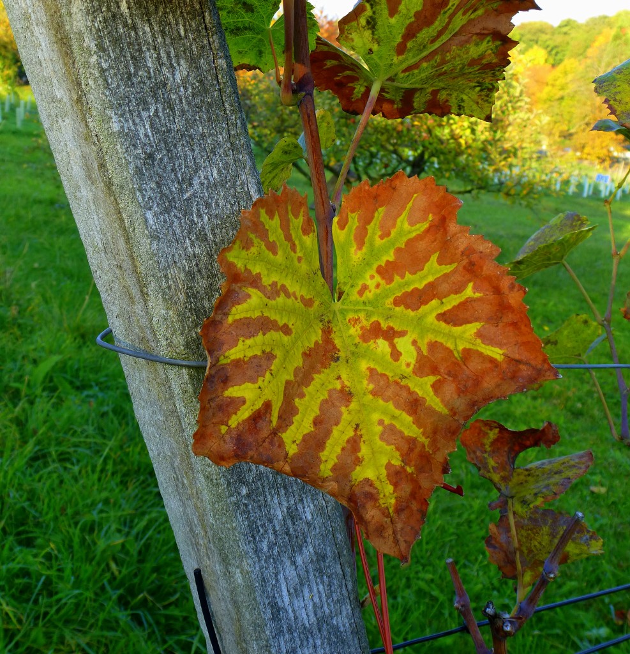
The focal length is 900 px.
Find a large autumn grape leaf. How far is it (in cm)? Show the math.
Position in the image: (360, 350)
Edges: (285, 471), (455, 198)
Apparent span = √((455 - 285)² + (471 - 198)²) = 322 px
Actual span ≈ 12.9 cm
Depth = focal length × actual span / apparent span = 900 × 12.9 / 322 = 36.1 cm
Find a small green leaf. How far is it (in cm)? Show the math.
Position in the image: (538, 543)
Edges: (486, 548), (598, 536)
Apparent span = √((598 - 486)² + (548 - 536)²) = 113 px
Actual span ≈ 6.1 cm
Depth = focal length × actual span / apparent span = 900 × 6.1 / 113 = 48.6 cm
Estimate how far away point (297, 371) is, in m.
0.362
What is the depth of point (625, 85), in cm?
45.7
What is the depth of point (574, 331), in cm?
62.6
